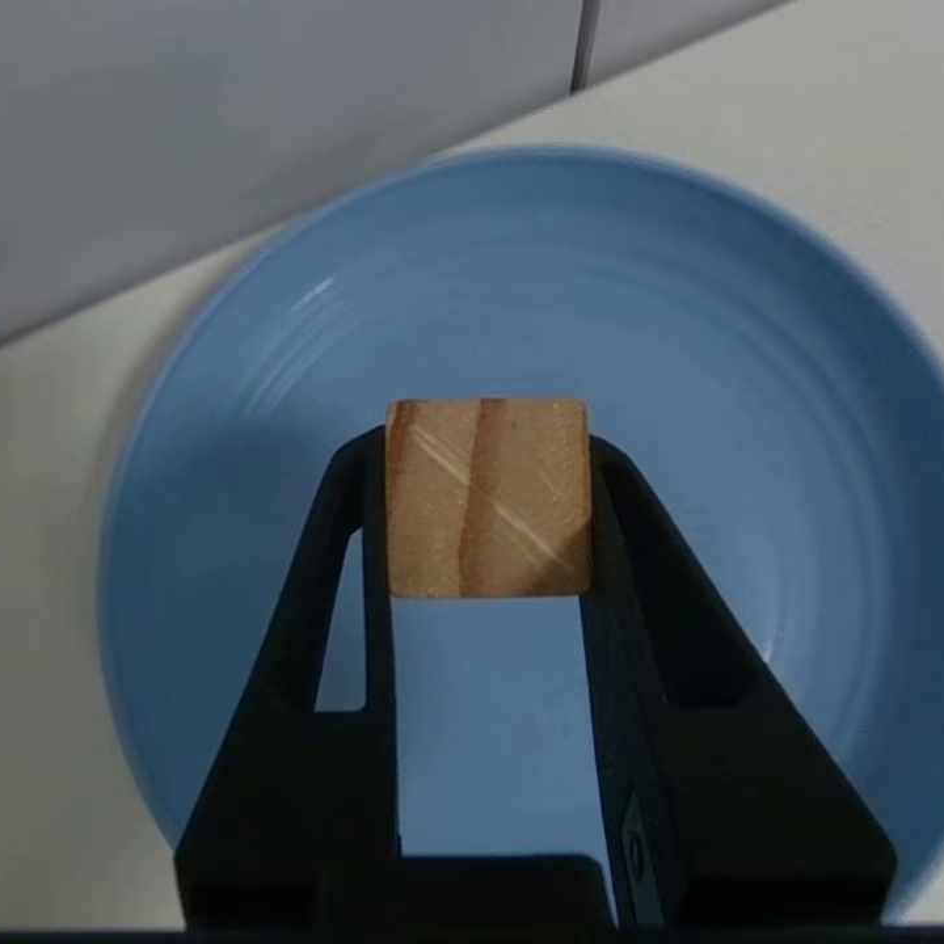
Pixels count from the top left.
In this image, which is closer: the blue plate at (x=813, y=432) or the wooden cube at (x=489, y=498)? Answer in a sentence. In this photo, of the blue plate at (x=813, y=432) and the wooden cube at (x=489, y=498), the one closer to the camera is the wooden cube.
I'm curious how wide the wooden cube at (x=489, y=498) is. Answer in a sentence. The physical width of the wooden cube at (x=489, y=498) comes out to 2.7 centimetres.
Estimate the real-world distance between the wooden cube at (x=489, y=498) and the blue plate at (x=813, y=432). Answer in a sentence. The distance separating the wooden cube at (x=489, y=498) and the blue plate at (x=813, y=432) is roughly 12.8 centimetres.
